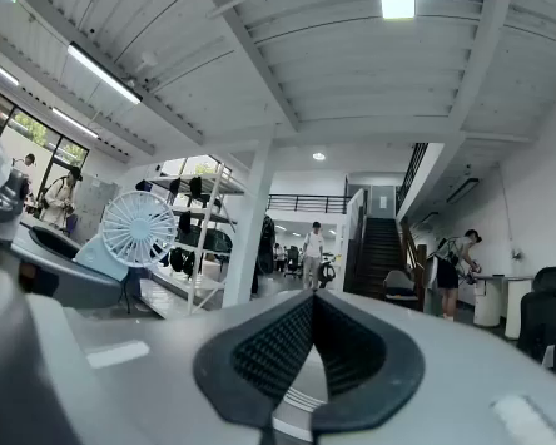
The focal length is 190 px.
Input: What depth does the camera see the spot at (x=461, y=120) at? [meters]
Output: It's roughly 1.194 meters from the lens.
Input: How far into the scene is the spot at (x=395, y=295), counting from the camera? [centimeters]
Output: Approximately 226.9 centimeters.
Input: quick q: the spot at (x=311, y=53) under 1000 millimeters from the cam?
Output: No
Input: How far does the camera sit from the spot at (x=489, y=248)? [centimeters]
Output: Looks like 199.5 centimeters.
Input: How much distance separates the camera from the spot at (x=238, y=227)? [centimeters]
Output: About 231.0 centimeters from the camera.
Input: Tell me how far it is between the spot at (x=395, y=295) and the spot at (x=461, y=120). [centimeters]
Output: That's roughly 237.9 centimeters.
